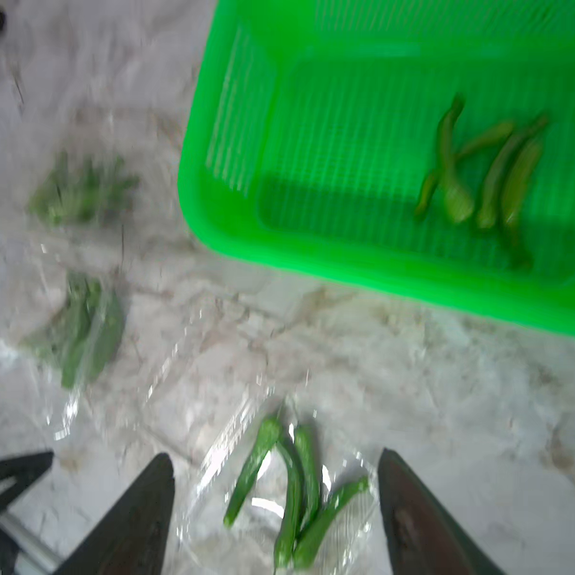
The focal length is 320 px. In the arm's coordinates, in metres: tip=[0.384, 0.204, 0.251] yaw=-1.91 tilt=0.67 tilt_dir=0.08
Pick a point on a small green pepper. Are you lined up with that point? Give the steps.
Small green pepper: pixel (271, 430)
Going straight down, the gripper lands at: (352, 376)
Offset right in the image: about -0.076 m
Offset up in the image: about -0.048 m
Image right, in the arm's axes = (cos(yaw), sin(yaw)) = (cos(-1.91), sin(-1.91)) = (-0.333, -0.943)
Image up, in the arm's axes = (-sin(yaw), cos(yaw)) = (0.943, -0.333)
Move = offset right * image right + offset up * image up = -0.076 * (-0.333, -0.943) + (-0.048) * (0.943, -0.333) = (-0.020, 0.088) m
Target = tip + move = (0.384, 0.204) + (-0.020, 0.088) = (0.364, 0.292) m
Length of the move = sqrt((-0.020)^2 + 0.088^2) = 0.090 m
Lined up (within 0.02 m)? 0.090 >= 0.02, so no
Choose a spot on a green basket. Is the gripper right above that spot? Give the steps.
Green basket: pixel (328, 86)
Going straight down, the gripper lands at: (352, 376)
Offset right in the image: about -0.018 m
Offset up in the image: about 0.281 m
Image right, in the arm's axes = (cos(yaw), sin(yaw)) = (cos(-1.91), sin(-1.91)) = (-0.333, -0.943)
Image up, in the arm's axes = (-sin(yaw), cos(yaw)) = (0.943, -0.333)
Move = offset right * image right + offset up * image up = -0.018 * (-0.333, -0.943) + 0.281 * (0.943, -0.333) = (0.271, -0.077) m
Target = tip + move = (0.384, 0.204) + (0.271, -0.077) = (0.655, 0.127) m
Length of the move = sqrt(0.271^2 + (-0.077)^2) = 0.282 m
Lined up (within 0.02 m)? 0.282 >= 0.02, so no
